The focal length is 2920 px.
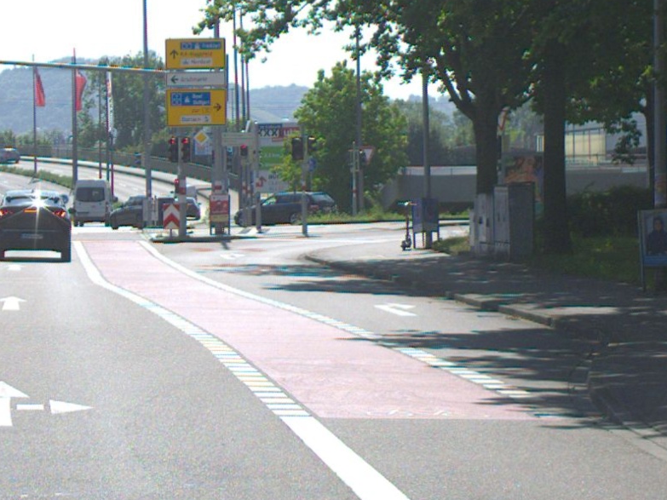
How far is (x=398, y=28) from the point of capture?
208 ft

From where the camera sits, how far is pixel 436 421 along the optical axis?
66.8 feet

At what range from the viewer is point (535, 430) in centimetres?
1952

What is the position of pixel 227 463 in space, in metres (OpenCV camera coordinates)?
(-0.60, 1.21, 16.69)

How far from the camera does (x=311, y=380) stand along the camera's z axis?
24974 mm

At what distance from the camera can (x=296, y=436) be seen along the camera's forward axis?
61.5ft

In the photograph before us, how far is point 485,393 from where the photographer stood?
23635mm

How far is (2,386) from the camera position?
23195 millimetres

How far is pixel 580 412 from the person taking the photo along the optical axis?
2179 centimetres

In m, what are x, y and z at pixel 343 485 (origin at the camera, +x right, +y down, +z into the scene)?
(0.06, 1.24, 15.51)

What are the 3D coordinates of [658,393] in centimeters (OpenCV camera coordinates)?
(246, 109, 2237)

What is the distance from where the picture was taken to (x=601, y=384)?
25.2 metres
